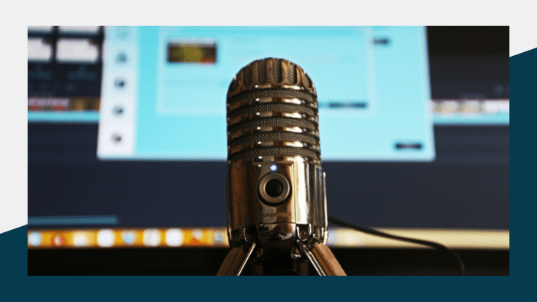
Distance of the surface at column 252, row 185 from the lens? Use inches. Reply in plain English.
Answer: In this image, the depth of the surface at column 252, row 185 is roughly 15.2 in.
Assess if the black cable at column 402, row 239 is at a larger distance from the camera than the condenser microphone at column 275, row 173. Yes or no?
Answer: Yes
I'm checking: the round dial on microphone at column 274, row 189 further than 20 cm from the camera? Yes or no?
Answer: Yes
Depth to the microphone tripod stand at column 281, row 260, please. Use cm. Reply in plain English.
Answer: The camera is separated from the microphone tripod stand at column 281, row 260 by 39.5 cm.
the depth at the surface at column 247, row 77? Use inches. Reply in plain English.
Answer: Along the camera's viewing axis, the surface at column 247, row 77 is 15.7 in out.
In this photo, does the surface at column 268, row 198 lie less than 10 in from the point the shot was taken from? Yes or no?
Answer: No
